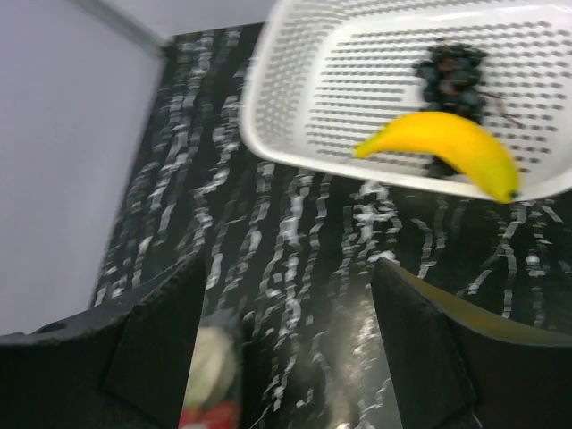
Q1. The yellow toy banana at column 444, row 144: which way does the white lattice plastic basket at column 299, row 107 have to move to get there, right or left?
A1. Right

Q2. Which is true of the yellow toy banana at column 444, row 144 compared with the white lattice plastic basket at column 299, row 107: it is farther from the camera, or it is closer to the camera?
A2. Closer

